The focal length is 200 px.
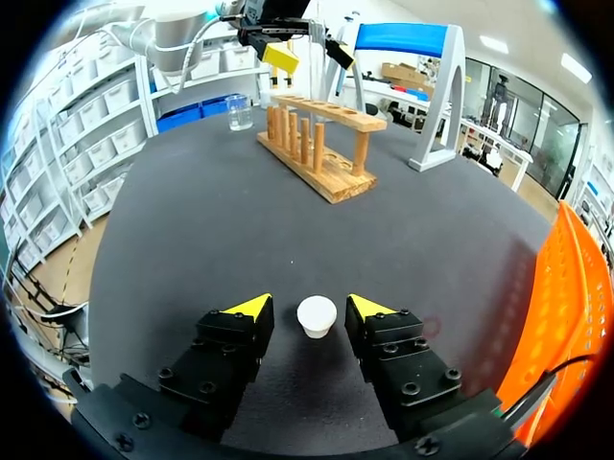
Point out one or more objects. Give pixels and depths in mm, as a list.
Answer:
- white stopper [317, 317]: 101 mm

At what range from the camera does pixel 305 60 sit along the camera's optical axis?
1961 millimetres

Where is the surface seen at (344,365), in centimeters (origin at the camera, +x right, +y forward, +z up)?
(2.1, 10.1, -8.7)

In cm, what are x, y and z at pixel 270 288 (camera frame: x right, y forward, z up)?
(-3.0, 14.2, -4.8)

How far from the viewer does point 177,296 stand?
13.0cm

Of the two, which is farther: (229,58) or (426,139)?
(229,58)

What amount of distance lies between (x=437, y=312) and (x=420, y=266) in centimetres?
4.5

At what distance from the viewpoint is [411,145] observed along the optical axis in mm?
367

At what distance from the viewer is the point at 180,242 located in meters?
0.171

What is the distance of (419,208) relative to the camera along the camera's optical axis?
0.692 ft

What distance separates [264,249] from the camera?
0.555ft

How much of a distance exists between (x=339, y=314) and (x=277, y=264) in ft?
0.205

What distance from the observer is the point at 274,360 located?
10.3cm

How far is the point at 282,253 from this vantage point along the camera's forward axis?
16.7 cm

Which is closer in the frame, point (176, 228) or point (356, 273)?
point (356, 273)

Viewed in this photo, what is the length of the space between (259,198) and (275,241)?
0.068 metres

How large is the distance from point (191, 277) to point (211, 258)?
26 millimetres

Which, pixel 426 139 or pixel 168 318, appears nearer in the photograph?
pixel 168 318
